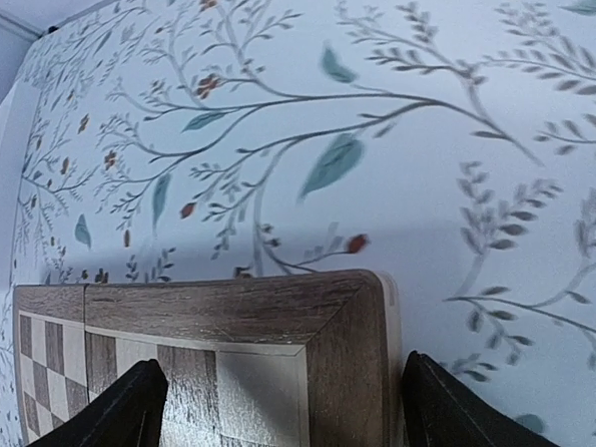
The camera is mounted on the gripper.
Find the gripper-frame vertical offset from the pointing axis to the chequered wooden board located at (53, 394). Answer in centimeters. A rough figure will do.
down by 8 centimeters
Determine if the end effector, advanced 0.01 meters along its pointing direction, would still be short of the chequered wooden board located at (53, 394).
yes
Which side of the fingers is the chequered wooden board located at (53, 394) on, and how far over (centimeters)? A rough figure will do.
left by 14 centimeters
